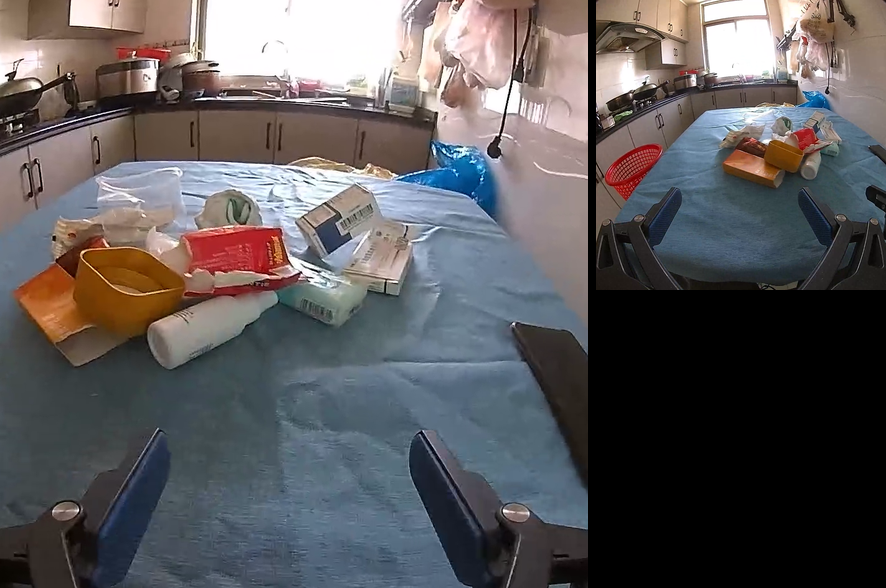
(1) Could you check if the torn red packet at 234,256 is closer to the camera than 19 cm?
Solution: Nope
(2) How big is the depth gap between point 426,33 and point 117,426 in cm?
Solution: ~136 cm
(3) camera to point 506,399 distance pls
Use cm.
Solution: ~22 cm
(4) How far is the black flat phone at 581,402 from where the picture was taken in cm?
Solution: ~21 cm
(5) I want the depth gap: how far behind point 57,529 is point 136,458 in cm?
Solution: ~3 cm
